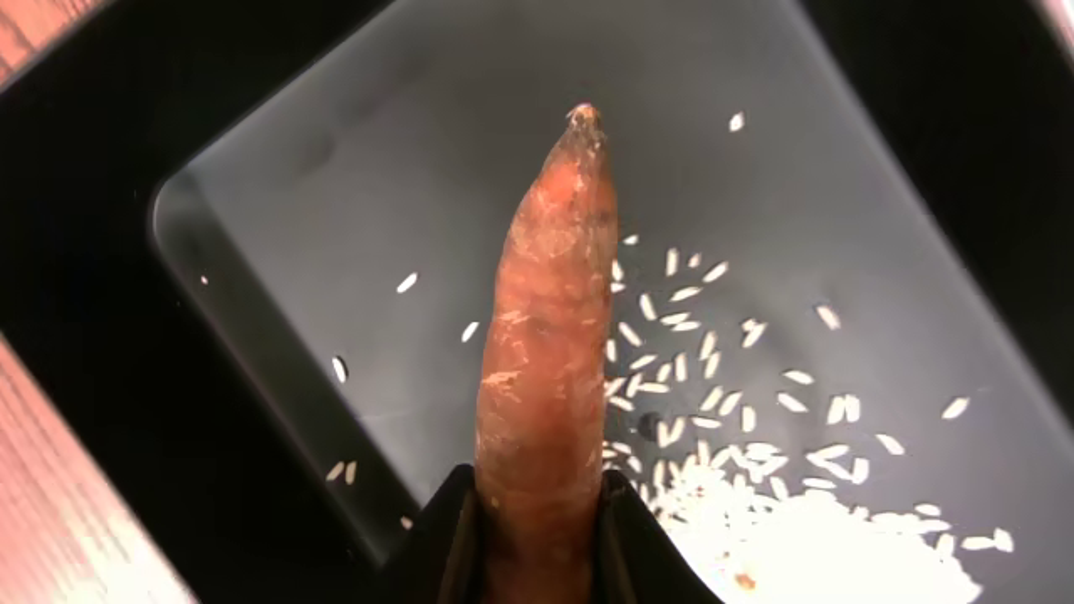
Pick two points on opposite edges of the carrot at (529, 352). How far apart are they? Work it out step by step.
Actual size ≈ 1.8 cm
Edge pixels: (486, 350), (602, 358)
Size in pixels = √((602 − 486)² + (358 − 350)²) = 116 px
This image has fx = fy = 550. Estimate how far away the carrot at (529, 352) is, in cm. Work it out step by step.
Depth = focal length × actual size ÷ size in pixels = 550 × 1.8 ÷ 116 = 8.5 cm
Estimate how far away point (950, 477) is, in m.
0.132
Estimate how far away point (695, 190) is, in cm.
13.2
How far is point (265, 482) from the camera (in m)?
0.137
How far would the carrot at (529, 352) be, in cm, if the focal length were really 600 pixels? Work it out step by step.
Depth = focal length × actual size ÷ size in pixels = 600 × 1.8 ÷ 116 = 9.3 cm
